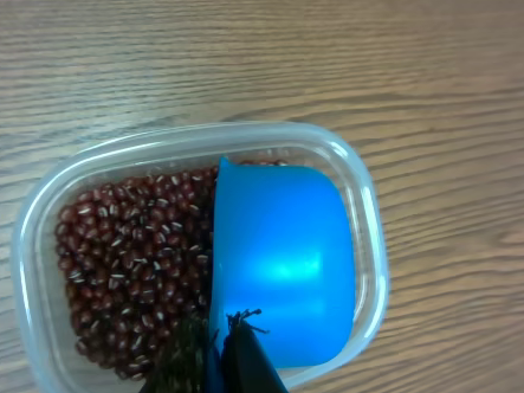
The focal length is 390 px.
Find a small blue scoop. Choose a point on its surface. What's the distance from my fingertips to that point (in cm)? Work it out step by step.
Where the fingertips would meet: pixel (223, 339), depth ≈ 9.5 cm
Small blue scoop: pixel (282, 243), depth ≈ 11.7 cm
Forward = object depth - fingertip depth = 11.7 - 9.5 = 2.2 cm
Right of the fingertips ≈ 1.8 cm
Down from the fingertips ≈ -2.1 cm
Total distance = √(forward² + right² + down²) = √(2.2² + 1.8² + (-2.1)²) = 3.5 cm
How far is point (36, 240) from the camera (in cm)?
14.2
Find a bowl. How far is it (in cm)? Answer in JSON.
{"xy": [82, 388], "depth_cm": 14.9}
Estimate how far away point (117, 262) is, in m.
0.166
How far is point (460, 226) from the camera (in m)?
0.286
